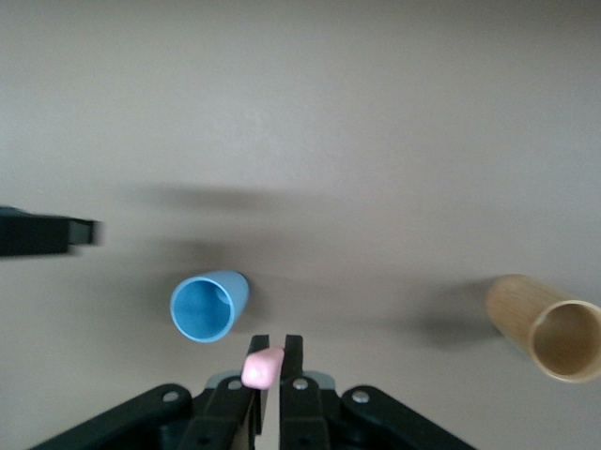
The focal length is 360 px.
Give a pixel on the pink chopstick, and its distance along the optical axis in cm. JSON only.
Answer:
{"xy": [264, 367], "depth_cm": 12.5}

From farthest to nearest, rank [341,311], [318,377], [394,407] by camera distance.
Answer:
1. [341,311]
2. [318,377]
3. [394,407]

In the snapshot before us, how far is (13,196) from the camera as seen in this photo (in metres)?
0.571

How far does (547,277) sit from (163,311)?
0.539m

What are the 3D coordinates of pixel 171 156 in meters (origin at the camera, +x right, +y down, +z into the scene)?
(-0.191, -0.102, 0.526)

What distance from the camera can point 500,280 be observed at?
18.37 inches

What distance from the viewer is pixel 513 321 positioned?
399 millimetres

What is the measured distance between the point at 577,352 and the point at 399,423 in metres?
0.388

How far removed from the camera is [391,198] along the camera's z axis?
486mm

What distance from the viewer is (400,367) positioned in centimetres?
50.5

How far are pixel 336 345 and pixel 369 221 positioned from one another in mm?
182

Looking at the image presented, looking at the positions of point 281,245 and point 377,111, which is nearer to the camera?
point 377,111

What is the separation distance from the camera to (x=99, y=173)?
546mm

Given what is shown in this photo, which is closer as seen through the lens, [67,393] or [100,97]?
[100,97]

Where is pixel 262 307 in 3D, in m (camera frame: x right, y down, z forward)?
(-0.059, 0.117, 0.527)

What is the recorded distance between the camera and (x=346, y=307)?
0.509 meters

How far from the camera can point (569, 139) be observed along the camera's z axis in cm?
44.7

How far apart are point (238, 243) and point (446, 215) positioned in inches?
11.37
